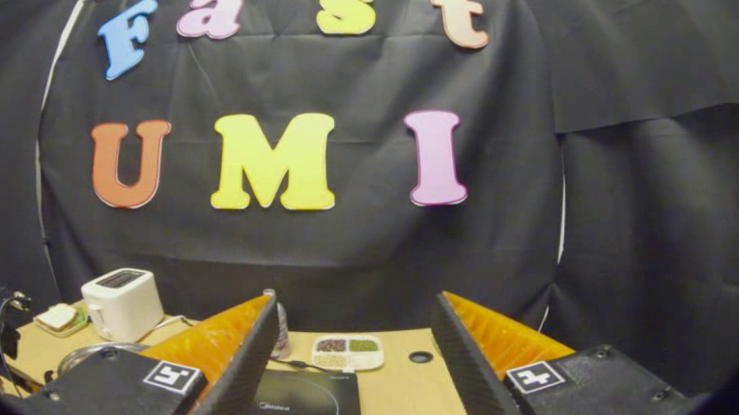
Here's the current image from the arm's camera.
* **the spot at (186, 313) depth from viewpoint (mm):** 809
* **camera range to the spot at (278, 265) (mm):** 838
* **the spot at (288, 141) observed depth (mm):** 841
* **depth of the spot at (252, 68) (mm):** 825
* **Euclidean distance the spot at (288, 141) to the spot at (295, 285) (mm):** 465
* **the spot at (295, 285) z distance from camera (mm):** 846
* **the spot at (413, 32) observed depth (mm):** 864
